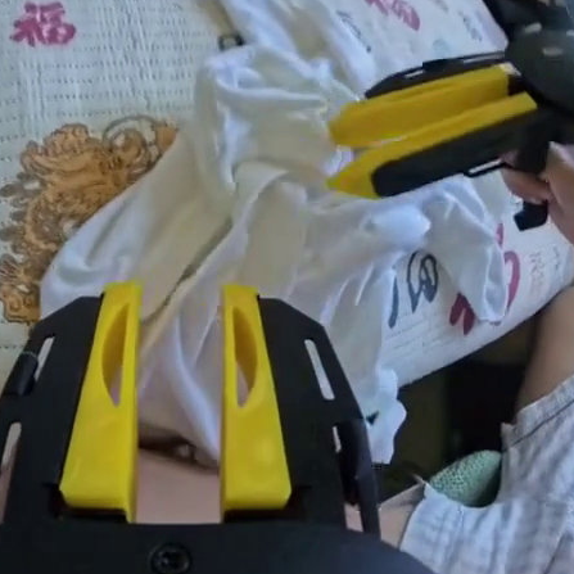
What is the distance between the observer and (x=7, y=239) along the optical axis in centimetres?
18.9

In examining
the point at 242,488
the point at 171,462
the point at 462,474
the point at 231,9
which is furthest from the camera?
the point at 462,474

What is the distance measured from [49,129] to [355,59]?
34.2 centimetres

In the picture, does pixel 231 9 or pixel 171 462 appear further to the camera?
pixel 231 9

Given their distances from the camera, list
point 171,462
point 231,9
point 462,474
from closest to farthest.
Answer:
point 171,462 < point 231,9 < point 462,474

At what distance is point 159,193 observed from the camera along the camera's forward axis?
241 millimetres

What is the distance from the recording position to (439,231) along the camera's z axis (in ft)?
1.294

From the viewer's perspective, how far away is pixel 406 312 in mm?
386

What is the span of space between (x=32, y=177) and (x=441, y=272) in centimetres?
42.5

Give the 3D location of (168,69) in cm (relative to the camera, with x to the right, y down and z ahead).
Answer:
(-9.3, -19.0, 26.8)

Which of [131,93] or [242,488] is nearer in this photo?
[242,488]

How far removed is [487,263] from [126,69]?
43.6 cm

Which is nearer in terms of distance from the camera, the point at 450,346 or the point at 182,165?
the point at 182,165

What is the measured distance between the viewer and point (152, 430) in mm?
233

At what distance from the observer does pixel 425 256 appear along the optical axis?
40.7 cm

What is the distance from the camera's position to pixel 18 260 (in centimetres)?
19.2

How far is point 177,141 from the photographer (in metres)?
0.254

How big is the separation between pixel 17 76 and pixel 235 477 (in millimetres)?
311

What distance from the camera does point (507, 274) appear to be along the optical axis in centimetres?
52.0

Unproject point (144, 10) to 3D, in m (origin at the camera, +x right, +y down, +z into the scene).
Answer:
(-0.117, -0.263, 0.261)

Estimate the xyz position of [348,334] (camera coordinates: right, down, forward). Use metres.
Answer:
(0.058, 0.043, 0.337)

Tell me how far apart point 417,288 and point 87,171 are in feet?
1.134

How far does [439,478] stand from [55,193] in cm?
54.8
